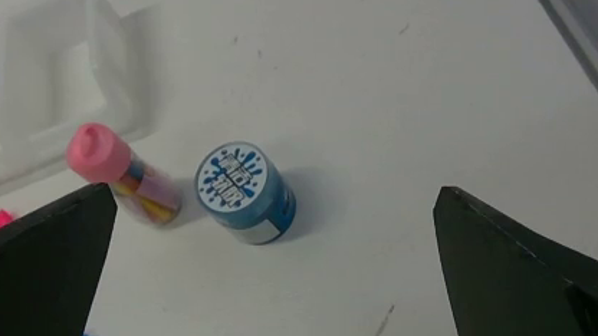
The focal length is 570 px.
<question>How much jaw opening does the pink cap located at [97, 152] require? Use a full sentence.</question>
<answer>The pink cap located at [97, 152] is approximately 46 mm in width.</answer>
